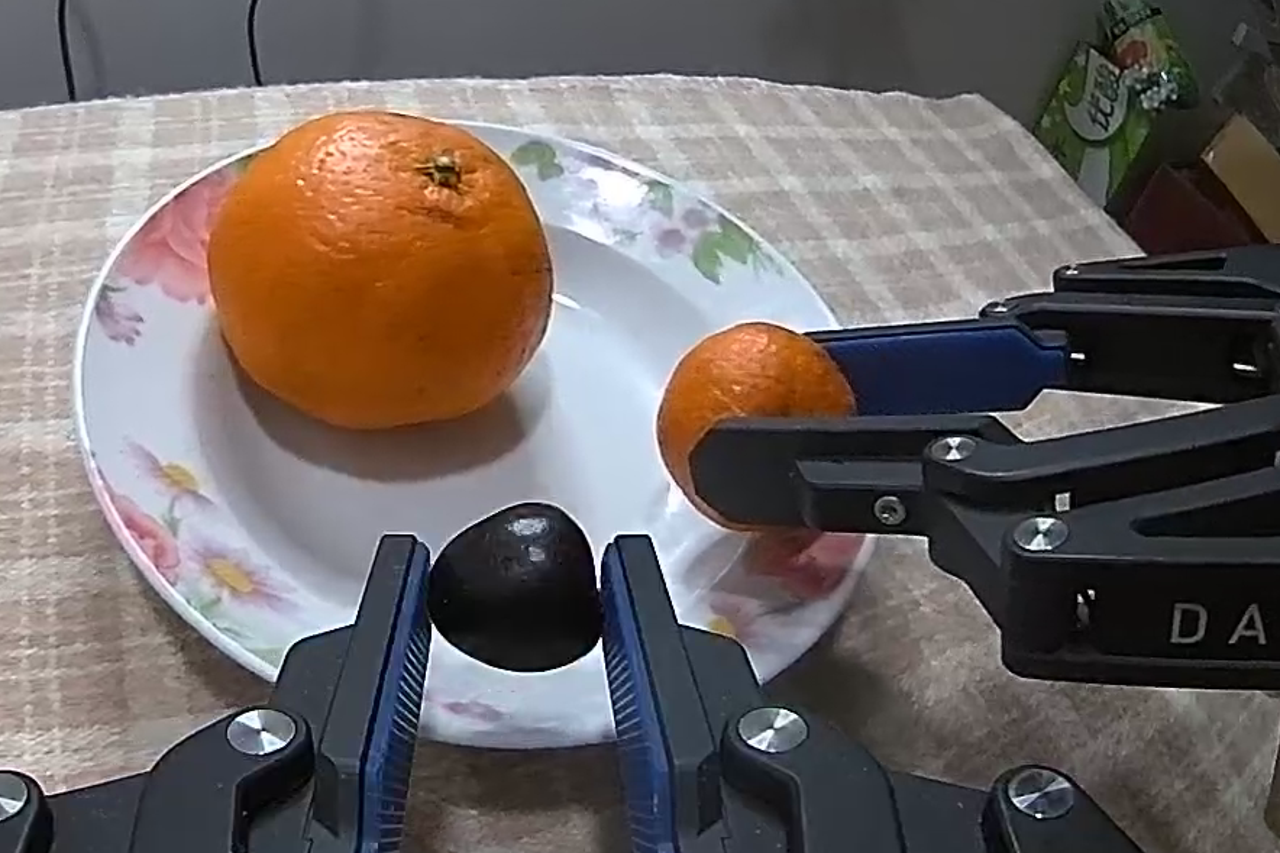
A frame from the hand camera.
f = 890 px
Putting the small mandarin at x=744, y=394 into the spot the large orange at x=382, y=271 currently occupies means moving it which way in the image, left or right?
a) left b) right
Answer: a
In a depth image where larger numbers mean farther from the camera, which would have the smaller value, the large orange at x=382, y=271 or the dark chestnut-like fruit at x=516, y=585?
a) the dark chestnut-like fruit b) the large orange
Answer: a
With x increasing to the right across the image, is the x-coordinate of the small mandarin at x=744, y=394 greater than that of the large orange at x=382, y=271?
a) no b) yes
Answer: b
